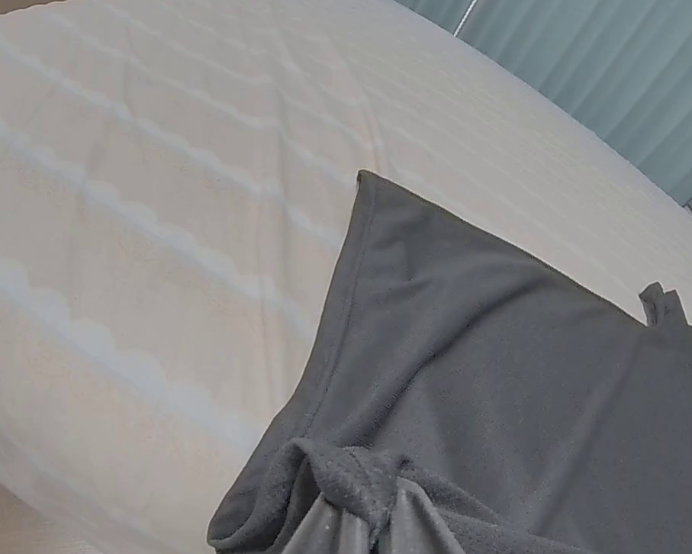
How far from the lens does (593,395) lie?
0.275 m

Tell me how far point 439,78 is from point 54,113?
0.643m

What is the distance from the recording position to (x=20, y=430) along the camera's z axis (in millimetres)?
152

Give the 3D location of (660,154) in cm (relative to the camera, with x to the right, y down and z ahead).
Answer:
(139.8, -55.8, 142.2)

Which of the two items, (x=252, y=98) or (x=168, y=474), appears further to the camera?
(x=252, y=98)

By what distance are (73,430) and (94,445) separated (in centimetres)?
1.2

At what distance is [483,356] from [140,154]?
0.272 m

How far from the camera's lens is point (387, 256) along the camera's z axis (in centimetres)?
28.5

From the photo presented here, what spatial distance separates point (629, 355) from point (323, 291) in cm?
32.6

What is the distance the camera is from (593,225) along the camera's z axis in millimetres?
540

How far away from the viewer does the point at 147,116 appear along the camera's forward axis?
28.1cm

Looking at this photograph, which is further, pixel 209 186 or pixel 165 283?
pixel 209 186

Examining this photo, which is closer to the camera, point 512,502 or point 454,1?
point 512,502

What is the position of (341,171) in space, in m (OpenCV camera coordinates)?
(-0.004, -0.091, 0.336)

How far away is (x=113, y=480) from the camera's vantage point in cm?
15.1

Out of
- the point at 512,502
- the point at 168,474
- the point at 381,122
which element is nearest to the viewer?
the point at 168,474

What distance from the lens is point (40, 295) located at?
168mm

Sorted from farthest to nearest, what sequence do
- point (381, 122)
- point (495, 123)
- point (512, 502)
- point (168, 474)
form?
point (495, 123), point (381, 122), point (512, 502), point (168, 474)

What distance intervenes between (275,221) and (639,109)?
180.7 centimetres

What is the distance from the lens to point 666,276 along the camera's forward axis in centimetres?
57.2

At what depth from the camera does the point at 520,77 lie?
1.422 metres

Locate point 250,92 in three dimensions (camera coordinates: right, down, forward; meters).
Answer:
(-0.094, -0.179, 0.362)

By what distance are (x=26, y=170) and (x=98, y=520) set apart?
20.9 centimetres
